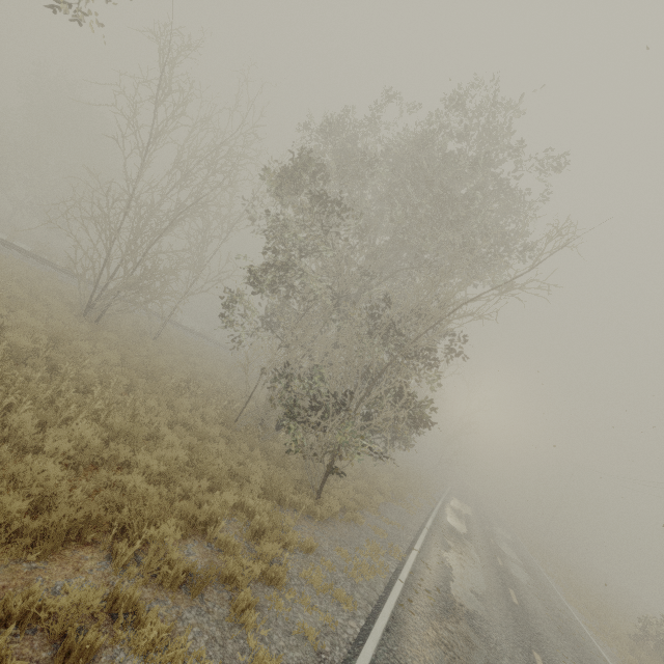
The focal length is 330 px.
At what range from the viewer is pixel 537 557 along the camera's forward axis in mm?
27453

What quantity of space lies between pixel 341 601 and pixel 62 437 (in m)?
6.22

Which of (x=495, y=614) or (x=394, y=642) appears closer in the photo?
(x=394, y=642)

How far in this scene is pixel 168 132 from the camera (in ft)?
50.5

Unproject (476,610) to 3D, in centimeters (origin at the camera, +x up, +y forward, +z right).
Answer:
(-787, 938, 409)

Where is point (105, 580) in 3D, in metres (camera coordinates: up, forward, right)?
(-3.19, 4.26, -2.91)

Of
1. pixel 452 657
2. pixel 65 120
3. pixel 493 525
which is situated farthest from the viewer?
pixel 65 120

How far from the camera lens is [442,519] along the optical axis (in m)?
19.4

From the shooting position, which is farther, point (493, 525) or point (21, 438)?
point (493, 525)

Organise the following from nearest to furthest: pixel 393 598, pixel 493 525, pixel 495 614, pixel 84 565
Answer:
pixel 84 565, pixel 393 598, pixel 495 614, pixel 493 525

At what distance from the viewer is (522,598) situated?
42.7ft

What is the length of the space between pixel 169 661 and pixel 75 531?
2.11 meters

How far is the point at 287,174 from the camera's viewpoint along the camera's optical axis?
11.5 m

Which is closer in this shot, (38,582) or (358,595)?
(38,582)

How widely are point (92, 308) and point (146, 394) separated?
956 cm

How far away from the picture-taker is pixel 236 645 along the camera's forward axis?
4.43 metres

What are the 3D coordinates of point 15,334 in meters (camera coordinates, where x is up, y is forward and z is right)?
(-0.07, 8.60, -8.21)

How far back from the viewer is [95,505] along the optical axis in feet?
15.8

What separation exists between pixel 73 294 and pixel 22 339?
45.3ft

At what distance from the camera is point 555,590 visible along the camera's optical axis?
1853 centimetres

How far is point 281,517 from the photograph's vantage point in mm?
8523
